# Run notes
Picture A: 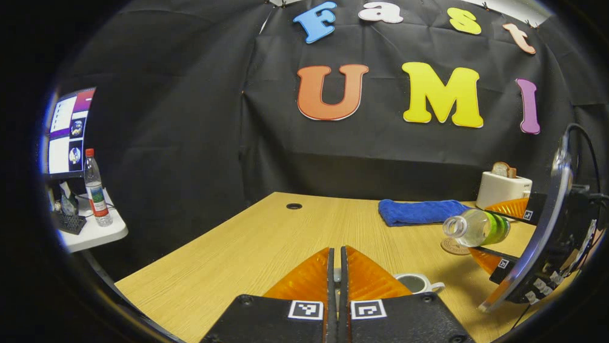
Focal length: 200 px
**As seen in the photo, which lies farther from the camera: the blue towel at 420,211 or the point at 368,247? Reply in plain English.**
The blue towel at 420,211 is further away.

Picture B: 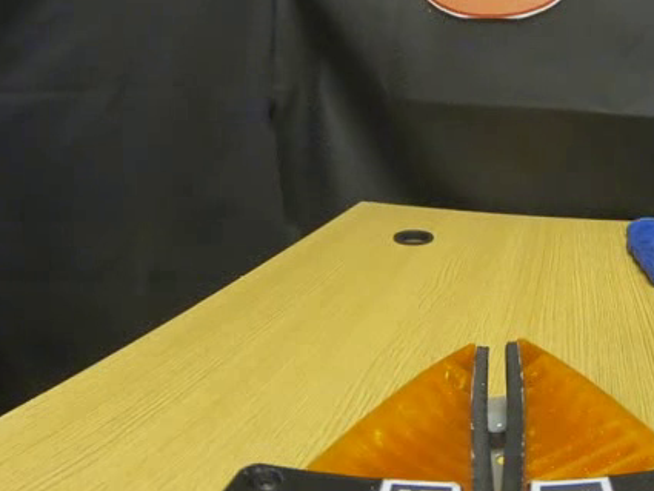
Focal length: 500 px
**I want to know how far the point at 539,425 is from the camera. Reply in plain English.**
Close to 0.102 m.

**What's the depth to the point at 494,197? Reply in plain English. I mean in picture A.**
Roughly 0.400 m from the viewpoint.

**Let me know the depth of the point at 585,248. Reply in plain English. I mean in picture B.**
Maybe 0.572 m.

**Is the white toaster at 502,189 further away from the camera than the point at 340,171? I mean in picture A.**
No

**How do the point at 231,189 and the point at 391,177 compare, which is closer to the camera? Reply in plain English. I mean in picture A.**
The point at 391,177, it seems.

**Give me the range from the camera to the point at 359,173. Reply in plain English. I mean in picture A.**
It's 0.723 m away.

